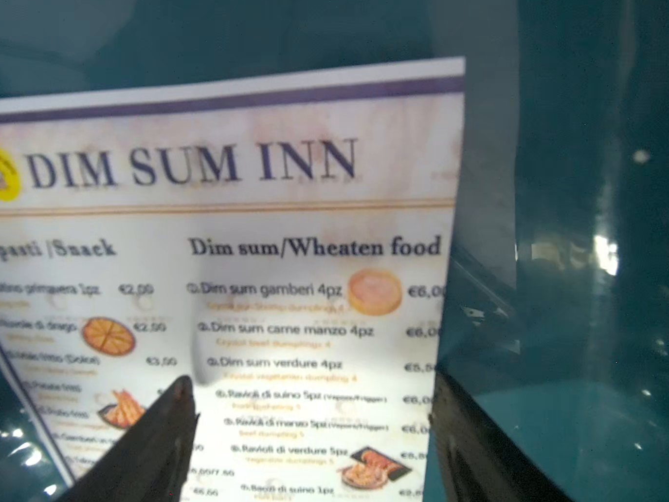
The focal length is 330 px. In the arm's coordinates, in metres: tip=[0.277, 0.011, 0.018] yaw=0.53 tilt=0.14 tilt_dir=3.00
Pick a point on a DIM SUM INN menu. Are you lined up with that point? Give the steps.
DIM SUM INN menu: at (212, 232)
Going straight down, the gripper lands at: (312, 394)
Gap right in the image ≈ -0.025 m
Gap up in the image ≈ 0.048 m
Image right, in the arm's axes = (cos(yaw), sin(yaw)) = (cos(0.53), sin(0.53)) = (0.863, 0.506)
Image up, in the arm's axes = (-sin(yaw), cos(yaw)) = (-0.506, 0.863)
Move = gap right * image right + gap up * image up = -0.025 * (0.863, 0.506) + 0.048 * (-0.506, 0.863) = (-0.046, 0.029) m
Goal = tip + move = (0.277, 0.011) + (-0.046, 0.029) = (0.231, 0.040) m
Length of the move = sqrt((-0.046)^2 + 0.029^2) = 0.054 m
Lined up (within 0.02 m)? 0.054 >= 0.02, so no
